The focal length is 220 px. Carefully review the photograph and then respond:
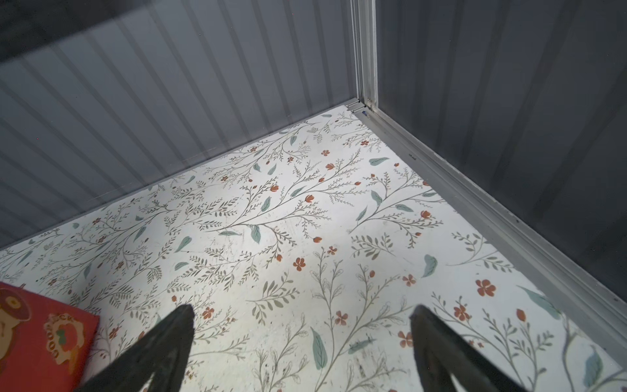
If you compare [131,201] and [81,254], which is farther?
[131,201]

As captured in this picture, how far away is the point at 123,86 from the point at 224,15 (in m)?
0.229

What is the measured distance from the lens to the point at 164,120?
0.470 metres

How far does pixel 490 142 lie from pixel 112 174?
0.729m

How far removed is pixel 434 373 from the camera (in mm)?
82

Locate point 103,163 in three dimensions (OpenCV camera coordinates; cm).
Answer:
(-44.4, -6.1, 48.6)

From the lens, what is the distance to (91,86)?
40.3cm

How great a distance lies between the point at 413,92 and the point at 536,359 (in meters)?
0.387

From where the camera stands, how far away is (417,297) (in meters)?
0.229

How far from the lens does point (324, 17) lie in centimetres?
44.2

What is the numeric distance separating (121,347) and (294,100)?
1.664 feet

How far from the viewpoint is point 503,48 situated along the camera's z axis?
24.6 cm

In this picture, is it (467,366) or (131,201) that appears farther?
(131,201)

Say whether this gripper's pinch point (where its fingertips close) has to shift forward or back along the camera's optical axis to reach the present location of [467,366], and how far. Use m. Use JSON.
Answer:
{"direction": "back", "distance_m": 0.029}

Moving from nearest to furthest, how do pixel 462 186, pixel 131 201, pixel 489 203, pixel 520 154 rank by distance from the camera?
pixel 520 154
pixel 489 203
pixel 462 186
pixel 131 201

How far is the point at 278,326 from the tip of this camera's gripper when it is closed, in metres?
0.178

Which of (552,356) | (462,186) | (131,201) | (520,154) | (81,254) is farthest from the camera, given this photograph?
(131,201)

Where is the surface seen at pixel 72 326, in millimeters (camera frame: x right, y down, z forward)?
(-290, 157, 275)

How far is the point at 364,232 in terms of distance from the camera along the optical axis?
0.293m

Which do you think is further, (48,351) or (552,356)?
(48,351)

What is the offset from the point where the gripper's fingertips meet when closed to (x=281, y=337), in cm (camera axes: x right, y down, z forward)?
(-2.5, 9.6, 14.3)

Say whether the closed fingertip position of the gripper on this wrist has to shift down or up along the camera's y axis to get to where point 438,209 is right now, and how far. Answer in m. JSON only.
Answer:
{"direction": "up", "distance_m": 0.030}

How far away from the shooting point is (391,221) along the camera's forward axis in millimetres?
295

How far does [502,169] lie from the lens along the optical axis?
29.8 centimetres

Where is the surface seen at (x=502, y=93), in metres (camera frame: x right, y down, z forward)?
(0.239, -0.111, 0.264)

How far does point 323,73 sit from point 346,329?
480mm

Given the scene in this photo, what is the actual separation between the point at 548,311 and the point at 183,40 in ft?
1.978
